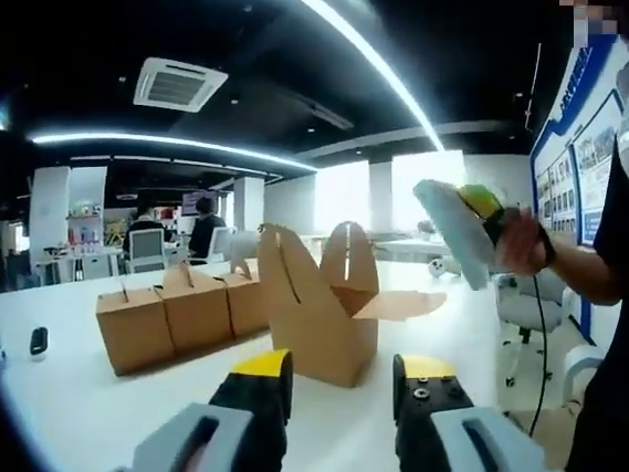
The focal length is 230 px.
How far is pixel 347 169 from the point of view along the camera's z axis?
5.17 m

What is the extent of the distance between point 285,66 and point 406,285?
2563mm

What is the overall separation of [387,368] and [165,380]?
264 millimetres

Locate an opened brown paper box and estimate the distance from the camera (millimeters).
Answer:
[320, 320], 204 millimeters

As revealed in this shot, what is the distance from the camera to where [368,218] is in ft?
15.80

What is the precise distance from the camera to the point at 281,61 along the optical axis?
77.42 inches

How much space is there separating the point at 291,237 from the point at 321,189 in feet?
18.02

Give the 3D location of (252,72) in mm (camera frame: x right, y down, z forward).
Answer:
(-740, -1835, 2089)

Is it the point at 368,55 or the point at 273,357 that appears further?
the point at 368,55

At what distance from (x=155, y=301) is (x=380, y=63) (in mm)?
2422

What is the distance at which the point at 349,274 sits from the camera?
0.30 meters

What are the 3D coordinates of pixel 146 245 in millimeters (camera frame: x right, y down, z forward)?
(-1853, 78, 2076)

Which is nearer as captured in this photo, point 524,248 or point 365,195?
point 524,248

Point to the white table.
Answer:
(98, 406)

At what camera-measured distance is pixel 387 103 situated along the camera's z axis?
2.87 meters

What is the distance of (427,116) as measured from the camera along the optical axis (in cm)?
281.2

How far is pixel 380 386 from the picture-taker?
0.20 metres

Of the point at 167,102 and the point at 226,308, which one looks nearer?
the point at 226,308

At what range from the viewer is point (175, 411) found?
0.14 meters
